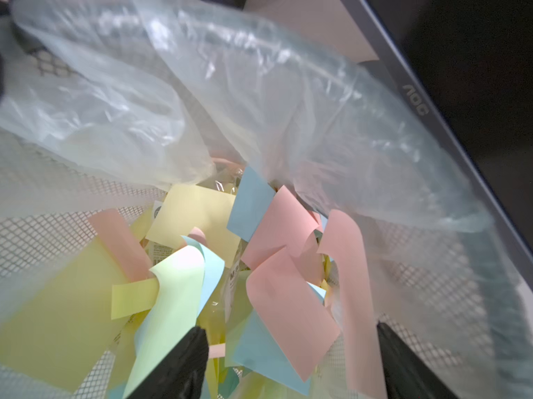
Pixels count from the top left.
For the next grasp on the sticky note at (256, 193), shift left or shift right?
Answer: Left.
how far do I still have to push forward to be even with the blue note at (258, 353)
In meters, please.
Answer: 0.03 m.
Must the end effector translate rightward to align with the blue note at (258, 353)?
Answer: No.
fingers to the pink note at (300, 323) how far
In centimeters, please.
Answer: 8 cm.
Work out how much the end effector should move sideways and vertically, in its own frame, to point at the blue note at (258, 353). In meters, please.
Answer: 0.02 m to the left, 0.06 m down.
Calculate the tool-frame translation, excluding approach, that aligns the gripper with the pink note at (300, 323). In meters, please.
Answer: 0.01 m to the right, 0.06 m down.
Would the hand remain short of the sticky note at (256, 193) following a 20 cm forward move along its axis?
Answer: No.
